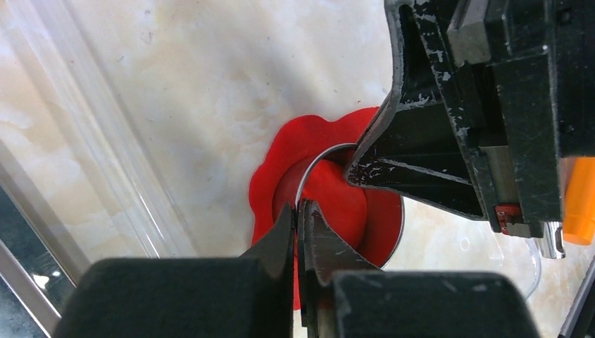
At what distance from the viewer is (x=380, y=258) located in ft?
0.599

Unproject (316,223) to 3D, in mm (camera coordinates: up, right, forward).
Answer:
(-21, 7, 116)

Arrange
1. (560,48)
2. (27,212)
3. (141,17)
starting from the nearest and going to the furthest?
(560,48), (27,212), (141,17)

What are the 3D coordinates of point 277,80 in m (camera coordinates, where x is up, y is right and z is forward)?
(0.054, -0.012, 0.186)

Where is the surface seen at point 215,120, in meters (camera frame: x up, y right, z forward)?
(0.026, -0.045, 0.166)

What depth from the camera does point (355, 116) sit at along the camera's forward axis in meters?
0.207

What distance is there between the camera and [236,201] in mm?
167

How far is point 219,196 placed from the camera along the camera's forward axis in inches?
6.43

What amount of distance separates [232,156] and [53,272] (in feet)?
0.300

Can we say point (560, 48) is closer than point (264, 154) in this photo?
Yes

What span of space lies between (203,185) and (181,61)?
6.7 centimetres

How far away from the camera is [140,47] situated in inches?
6.03

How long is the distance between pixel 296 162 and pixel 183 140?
0.065m

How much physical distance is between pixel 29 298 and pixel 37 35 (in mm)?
112

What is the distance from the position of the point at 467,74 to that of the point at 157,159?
137 mm

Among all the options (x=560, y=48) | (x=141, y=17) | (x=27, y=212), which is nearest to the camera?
(x=560, y=48)

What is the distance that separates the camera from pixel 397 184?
15.4cm

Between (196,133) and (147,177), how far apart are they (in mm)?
33

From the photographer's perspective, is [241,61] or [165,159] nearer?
[165,159]

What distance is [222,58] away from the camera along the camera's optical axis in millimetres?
171

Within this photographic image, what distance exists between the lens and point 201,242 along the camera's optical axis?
0.157 metres

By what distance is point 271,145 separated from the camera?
7.05 inches
